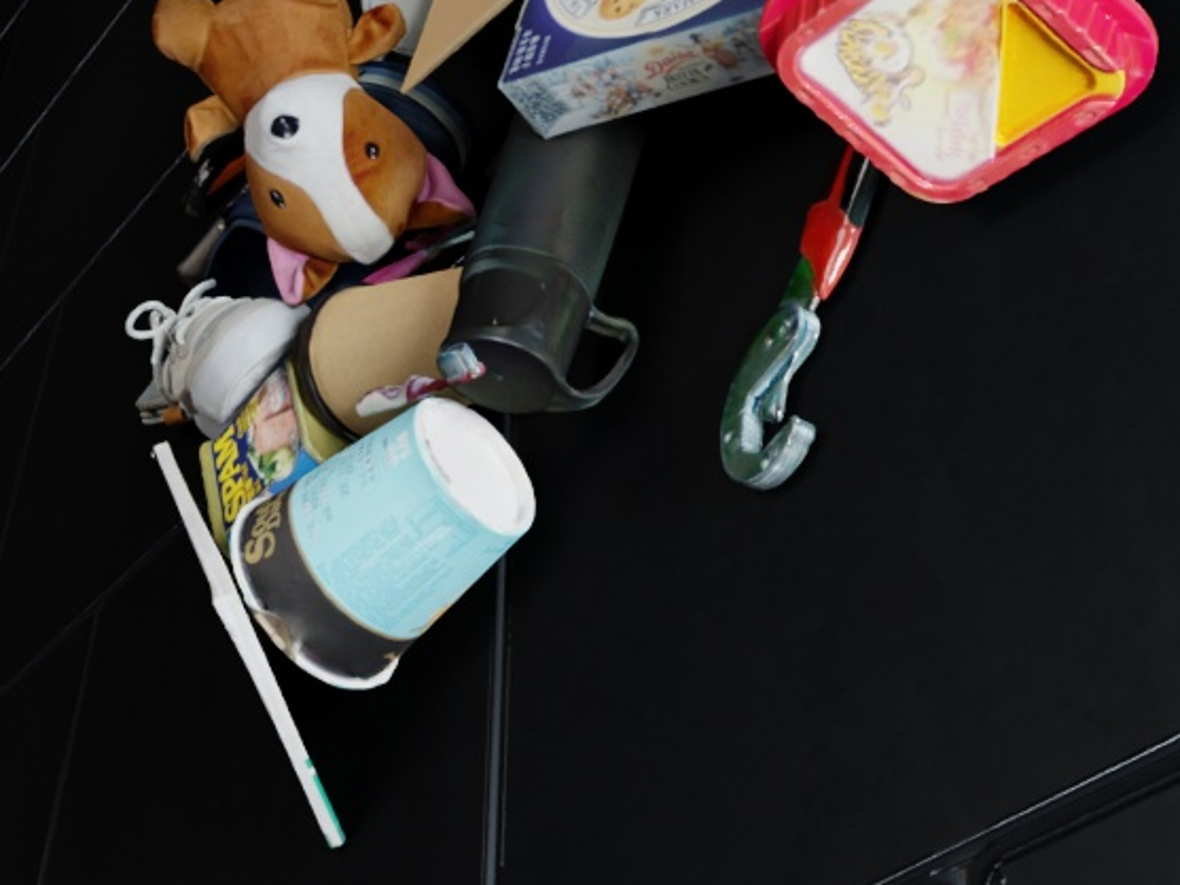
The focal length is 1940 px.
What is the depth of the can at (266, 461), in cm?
107.2
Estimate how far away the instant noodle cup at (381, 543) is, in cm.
94.0
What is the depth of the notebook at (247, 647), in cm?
100.9
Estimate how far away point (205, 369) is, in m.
1.129
